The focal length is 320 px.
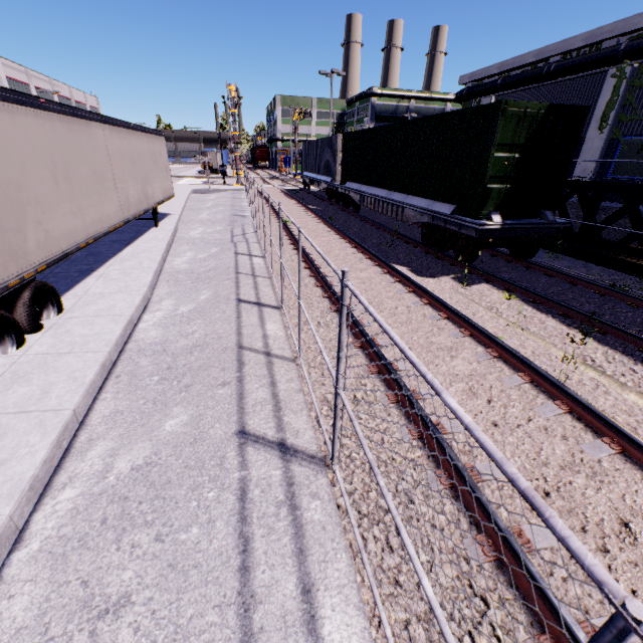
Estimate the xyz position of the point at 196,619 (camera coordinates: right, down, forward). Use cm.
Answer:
(-90, 214, 231)

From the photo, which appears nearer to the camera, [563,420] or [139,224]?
[563,420]

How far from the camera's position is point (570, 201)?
1396 cm

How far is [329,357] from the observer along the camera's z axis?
5172 mm

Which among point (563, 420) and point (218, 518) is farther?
point (563, 420)

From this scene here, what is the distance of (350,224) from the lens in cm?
1581

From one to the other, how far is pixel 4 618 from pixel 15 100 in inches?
284

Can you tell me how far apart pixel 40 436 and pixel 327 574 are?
3394mm

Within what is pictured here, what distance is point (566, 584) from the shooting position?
242 cm

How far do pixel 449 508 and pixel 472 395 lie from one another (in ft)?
6.06

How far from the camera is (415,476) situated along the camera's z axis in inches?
126

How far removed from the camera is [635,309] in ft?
23.2

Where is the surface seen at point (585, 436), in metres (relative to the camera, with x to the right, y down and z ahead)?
(3.07, 1.34, 3.74)

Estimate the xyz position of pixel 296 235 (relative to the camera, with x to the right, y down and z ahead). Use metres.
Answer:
(-0.99, -3.45, 12.90)

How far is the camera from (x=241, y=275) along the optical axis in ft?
29.4

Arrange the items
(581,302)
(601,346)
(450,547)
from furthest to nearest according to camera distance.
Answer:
(581,302)
(601,346)
(450,547)

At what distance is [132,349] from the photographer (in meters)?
6.06

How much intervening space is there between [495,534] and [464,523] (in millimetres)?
243

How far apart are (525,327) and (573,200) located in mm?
11805

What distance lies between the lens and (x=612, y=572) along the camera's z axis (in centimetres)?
251

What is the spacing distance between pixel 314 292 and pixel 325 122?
81.1m

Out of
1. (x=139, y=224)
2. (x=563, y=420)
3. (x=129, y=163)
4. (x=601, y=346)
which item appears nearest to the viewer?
(x=563, y=420)

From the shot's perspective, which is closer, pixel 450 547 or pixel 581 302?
pixel 450 547
